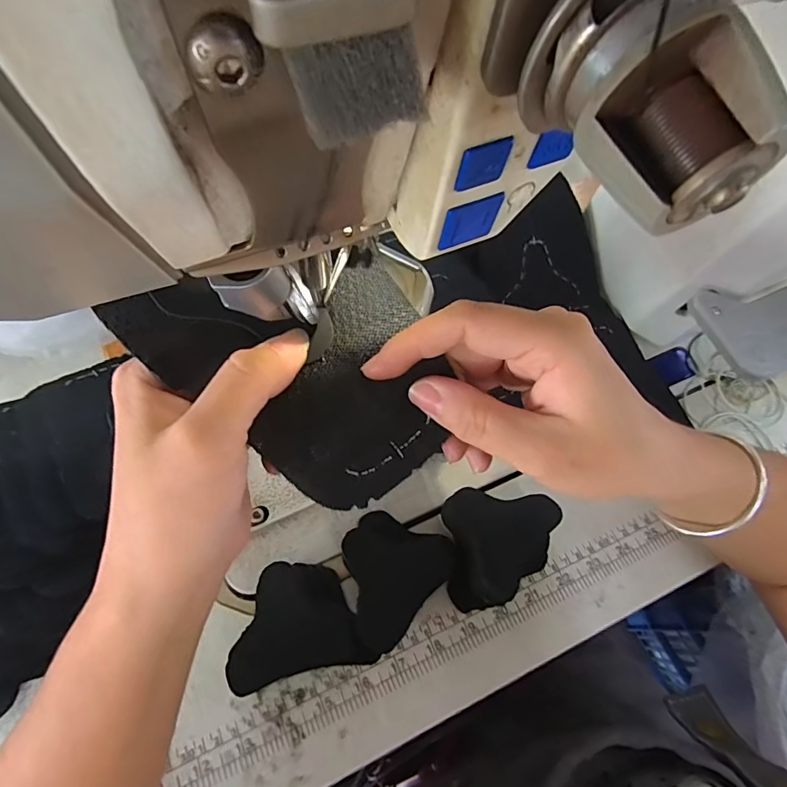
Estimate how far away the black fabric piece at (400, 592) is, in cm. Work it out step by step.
Endpoints: (377, 511), (377, 659)
Physical size ≈ 9.9 cm
Size in the image = 659 - 511 = 148 px
Focal length ≈ 470 px
Distance from the camera = focal length · physical size / size in the image = 470 · 9.9 / 148 = 31.4 cm
